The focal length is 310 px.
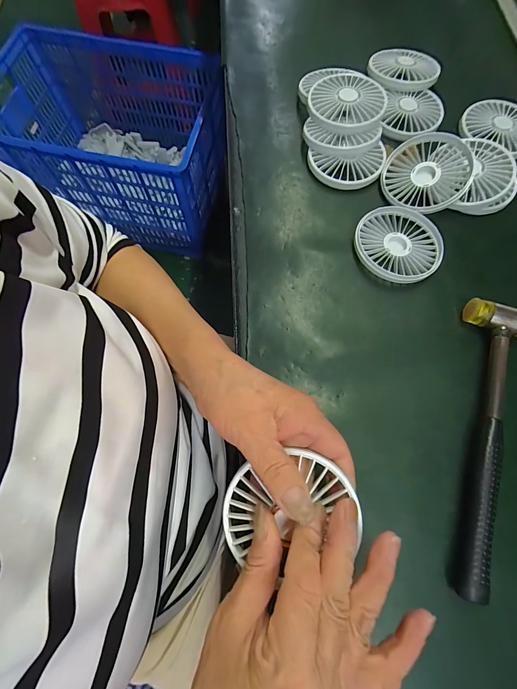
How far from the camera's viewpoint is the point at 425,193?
34.3 centimetres

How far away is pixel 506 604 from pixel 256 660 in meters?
0.234

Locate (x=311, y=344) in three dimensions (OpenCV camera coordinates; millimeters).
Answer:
(51, 0, 297)

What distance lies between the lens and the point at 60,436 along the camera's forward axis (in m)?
0.152

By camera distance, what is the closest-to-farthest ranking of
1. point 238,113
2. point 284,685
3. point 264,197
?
1. point 284,685
2. point 264,197
3. point 238,113

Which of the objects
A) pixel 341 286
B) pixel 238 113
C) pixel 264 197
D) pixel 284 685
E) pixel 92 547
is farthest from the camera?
pixel 238 113

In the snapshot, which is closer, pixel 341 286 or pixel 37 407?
pixel 37 407

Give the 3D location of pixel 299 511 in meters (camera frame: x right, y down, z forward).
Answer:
(0.023, 0.093, 0.173)

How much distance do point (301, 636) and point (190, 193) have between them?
37.20 inches

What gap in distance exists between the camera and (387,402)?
0.281 meters

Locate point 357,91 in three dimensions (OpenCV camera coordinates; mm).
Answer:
(111, -285, 350)

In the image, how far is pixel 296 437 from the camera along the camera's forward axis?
0.199 meters

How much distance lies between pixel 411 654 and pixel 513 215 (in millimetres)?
428

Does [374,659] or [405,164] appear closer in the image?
[374,659]

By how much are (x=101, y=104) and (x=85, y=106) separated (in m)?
0.058

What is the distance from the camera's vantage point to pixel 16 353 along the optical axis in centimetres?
14.6

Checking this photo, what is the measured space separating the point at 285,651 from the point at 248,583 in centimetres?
3.6

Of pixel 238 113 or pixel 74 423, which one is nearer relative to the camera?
pixel 74 423

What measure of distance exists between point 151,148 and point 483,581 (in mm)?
1440

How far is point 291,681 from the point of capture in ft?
0.447

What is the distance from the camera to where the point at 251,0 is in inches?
19.26

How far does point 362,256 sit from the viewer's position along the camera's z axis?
314 millimetres

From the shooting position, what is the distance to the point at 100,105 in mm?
1075
